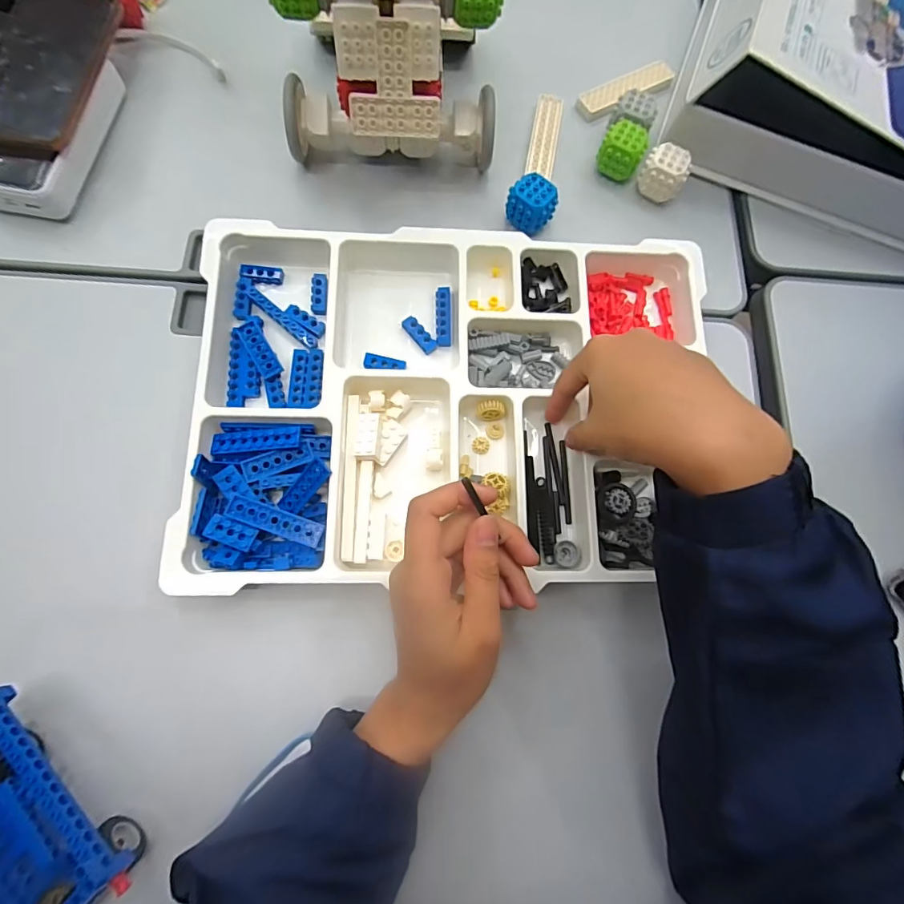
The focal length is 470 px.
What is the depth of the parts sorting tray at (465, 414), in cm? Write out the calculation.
Opposite edges: (200, 351), (707, 351)
Real size ≈ 37.0 cm
Size in pixels = 707 - 200 = 507 px
Distance = focal length · real size / size in pixels = 470 · 37.0 / 507 = 34.3 cm
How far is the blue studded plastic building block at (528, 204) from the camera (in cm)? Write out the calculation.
Opposite edges: (531, 172), (531, 237)
Real size ≈ 5.4 cm
Size in pixels = 237 - 172 = 65 px
Distance = focal length · real size / size in pixels = 470 · 5.4 / 65 = 39.0 cm
